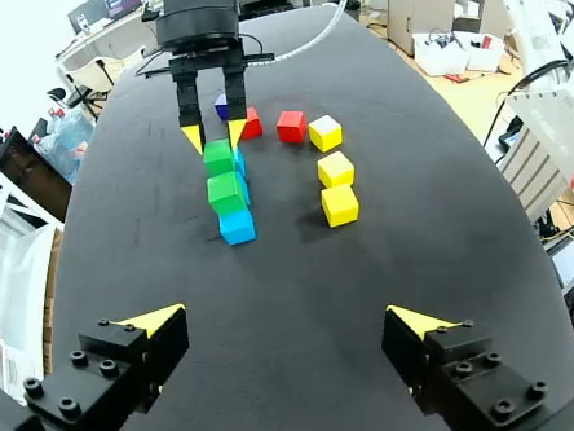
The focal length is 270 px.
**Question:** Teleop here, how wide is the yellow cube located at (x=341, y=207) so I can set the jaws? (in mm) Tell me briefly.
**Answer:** I'd estimate 34mm.

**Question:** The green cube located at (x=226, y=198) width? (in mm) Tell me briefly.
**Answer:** roughly 33mm

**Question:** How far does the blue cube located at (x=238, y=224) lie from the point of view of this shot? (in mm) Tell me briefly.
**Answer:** It's about 274mm away.

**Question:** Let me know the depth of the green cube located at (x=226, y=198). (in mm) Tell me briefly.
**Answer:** Roughly 260mm.

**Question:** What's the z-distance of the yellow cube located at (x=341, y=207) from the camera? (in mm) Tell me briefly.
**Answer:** Roughly 264mm from the viewpoint.

